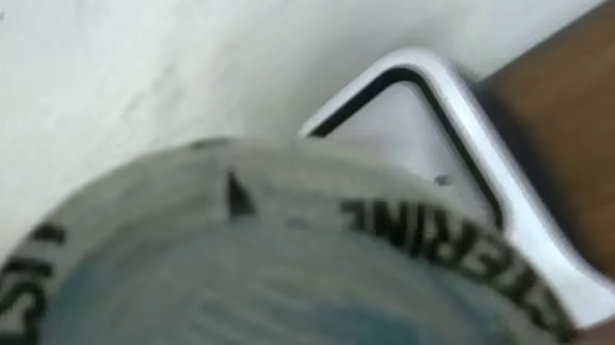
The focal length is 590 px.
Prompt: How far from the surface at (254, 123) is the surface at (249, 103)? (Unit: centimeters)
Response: Approx. 1.7 cm.

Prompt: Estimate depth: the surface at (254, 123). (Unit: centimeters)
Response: Approx. 32.9 cm.

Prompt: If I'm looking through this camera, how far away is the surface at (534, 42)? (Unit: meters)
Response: Approx. 0.315 m.

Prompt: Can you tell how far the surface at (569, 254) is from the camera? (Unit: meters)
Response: Approx. 0.238 m.

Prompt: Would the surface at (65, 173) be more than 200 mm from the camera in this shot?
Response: Yes.

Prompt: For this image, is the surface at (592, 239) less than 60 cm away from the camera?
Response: Yes.

